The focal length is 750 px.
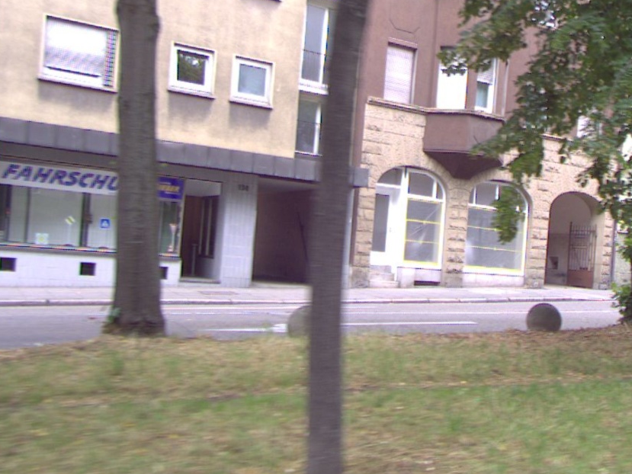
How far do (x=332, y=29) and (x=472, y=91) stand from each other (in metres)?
18.4

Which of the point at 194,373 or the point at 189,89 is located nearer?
the point at 194,373

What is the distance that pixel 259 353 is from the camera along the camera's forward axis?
6.77 meters

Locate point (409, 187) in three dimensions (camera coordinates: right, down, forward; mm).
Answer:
(3277, -1647, 26041)

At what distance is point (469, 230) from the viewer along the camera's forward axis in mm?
25915

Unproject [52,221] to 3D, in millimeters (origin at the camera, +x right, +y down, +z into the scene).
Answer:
(-6014, -339, 17975)

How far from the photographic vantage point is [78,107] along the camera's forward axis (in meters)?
17.2

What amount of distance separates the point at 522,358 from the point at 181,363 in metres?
3.20

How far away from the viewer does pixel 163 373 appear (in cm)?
601

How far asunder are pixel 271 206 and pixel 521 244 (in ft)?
26.6

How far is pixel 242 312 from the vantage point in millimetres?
12092

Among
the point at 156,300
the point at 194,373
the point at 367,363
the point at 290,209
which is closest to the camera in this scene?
the point at 194,373

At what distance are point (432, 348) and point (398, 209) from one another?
13.9m

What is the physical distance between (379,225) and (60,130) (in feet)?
30.0

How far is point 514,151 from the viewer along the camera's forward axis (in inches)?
325

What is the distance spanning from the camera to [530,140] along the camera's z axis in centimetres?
790

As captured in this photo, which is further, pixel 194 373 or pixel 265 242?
pixel 265 242

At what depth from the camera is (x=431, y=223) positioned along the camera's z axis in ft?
72.0

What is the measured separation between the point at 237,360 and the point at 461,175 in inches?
632

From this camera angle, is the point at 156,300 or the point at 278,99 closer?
the point at 156,300

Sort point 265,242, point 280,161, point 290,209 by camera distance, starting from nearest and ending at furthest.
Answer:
point 280,161, point 290,209, point 265,242

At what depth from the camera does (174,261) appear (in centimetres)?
1812

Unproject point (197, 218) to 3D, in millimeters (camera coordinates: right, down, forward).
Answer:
(-3118, -470, 20305)
